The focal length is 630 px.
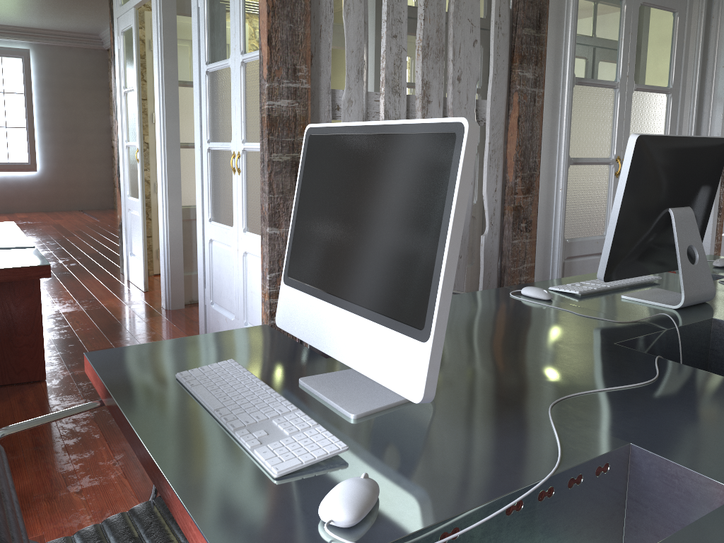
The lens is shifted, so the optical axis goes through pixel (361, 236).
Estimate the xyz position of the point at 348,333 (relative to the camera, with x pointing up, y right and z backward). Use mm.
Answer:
(-165, -24, -1068)

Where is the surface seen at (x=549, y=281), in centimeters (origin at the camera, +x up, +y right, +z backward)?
(-15, 63, -211)

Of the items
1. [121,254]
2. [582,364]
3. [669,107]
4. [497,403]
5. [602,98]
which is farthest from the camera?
[121,254]

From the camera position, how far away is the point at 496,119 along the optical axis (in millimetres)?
2933

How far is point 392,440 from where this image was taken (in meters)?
0.95

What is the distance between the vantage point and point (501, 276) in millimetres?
3098

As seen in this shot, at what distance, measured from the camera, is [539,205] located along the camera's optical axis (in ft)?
10.2

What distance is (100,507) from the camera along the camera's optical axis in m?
2.04

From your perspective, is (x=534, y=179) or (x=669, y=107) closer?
(x=534, y=179)

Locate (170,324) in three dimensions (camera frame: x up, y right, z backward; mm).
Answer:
(-579, -1259, -4104)

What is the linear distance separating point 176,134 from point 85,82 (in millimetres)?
7609

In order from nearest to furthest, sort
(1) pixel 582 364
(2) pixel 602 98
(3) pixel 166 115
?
(1) pixel 582 364 < (2) pixel 602 98 < (3) pixel 166 115

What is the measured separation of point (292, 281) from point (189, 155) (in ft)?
11.5

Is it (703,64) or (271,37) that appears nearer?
(271,37)

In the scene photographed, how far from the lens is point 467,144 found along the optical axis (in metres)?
0.88

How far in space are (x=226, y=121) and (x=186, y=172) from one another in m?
1.30

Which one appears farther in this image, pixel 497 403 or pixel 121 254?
pixel 121 254

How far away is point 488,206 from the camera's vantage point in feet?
9.76

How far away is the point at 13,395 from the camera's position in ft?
9.61

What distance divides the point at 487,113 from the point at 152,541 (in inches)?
90.7

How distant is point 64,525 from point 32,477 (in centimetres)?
37

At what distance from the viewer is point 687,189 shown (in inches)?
71.1

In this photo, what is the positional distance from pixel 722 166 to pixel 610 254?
20.5 inches
